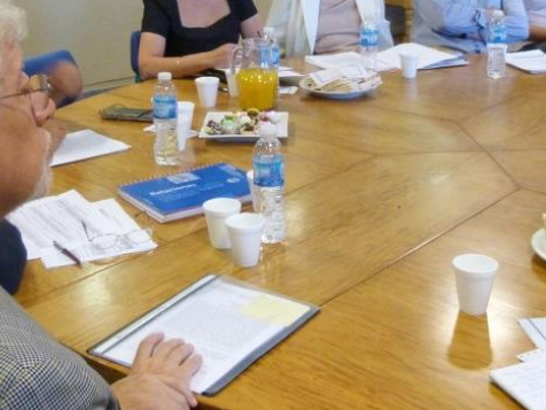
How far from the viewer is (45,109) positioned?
3.89 feet

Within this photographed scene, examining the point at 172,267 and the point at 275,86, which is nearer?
the point at 172,267

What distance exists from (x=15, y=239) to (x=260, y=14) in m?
4.65

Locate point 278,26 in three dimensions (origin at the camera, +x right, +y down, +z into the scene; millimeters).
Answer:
(22, -750, 3615)

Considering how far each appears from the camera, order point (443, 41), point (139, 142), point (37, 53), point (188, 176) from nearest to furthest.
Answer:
point (188, 176) → point (139, 142) → point (443, 41) → point (37, 53)

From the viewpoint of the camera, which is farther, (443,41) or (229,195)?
(443,41)

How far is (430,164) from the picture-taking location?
6.70 feet

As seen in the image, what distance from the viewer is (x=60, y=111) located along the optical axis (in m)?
2.56

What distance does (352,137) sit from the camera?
89.4 inches

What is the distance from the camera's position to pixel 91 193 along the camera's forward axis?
189 centimetres

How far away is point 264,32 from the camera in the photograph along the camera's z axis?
10.3 ft

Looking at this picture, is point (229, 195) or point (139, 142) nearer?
point (229, 195)

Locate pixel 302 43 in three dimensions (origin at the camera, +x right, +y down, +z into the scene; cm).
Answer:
(12, -68, 360)

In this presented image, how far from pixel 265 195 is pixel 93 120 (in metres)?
0.98

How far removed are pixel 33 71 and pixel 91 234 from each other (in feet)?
3.07

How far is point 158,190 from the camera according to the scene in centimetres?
184

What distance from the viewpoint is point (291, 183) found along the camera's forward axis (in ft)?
6.32

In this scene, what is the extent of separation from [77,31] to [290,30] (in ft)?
6.23

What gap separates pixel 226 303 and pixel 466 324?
0.38m

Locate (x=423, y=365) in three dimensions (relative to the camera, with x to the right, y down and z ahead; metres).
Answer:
(0.21, 0.23, 1.22)

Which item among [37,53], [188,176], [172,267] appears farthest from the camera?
[37,53]

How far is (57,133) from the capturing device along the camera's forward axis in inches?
77.5

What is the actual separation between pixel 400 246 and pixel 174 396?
1.99ft
